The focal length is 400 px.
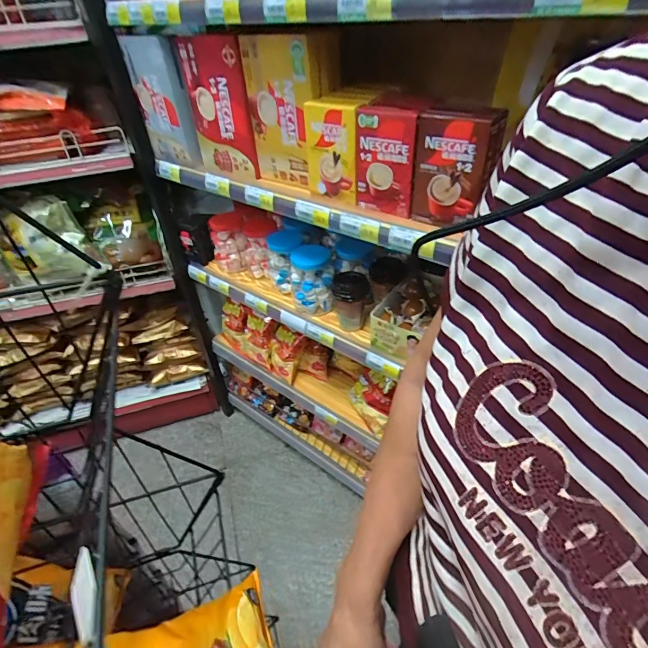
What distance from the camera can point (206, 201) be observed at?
4.931ft

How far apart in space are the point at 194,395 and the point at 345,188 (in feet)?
3.621

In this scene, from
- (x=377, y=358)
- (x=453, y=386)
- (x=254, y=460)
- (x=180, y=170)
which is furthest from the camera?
(x=254, y=460)

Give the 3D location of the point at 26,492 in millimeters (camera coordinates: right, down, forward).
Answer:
(-230, 130, 314)

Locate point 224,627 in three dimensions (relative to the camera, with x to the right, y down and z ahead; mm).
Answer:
(-81, 246, 329)

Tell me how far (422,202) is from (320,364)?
0.664m

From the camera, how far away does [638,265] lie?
0.565 ft

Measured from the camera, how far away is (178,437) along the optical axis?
1.566 meters

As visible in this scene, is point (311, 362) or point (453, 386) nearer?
point (453, 386)

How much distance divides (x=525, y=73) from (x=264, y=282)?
718mm

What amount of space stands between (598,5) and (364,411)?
34.12 inches

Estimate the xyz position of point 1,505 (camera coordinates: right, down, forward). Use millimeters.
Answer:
(-223, 125, 279)

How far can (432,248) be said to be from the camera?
616 millimetres

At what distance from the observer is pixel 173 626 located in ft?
1.036

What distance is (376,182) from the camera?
0.648m

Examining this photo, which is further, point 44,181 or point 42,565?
point 44,181

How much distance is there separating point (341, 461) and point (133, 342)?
0.838 m

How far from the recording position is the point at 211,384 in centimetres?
152.1

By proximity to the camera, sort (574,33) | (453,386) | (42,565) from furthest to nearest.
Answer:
(574,33)
(42,565)
(453,386)

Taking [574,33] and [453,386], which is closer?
[453,386]

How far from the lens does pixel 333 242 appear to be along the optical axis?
1.022 meters

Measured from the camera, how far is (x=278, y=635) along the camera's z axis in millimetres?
1041

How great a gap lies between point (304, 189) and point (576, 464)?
689mm
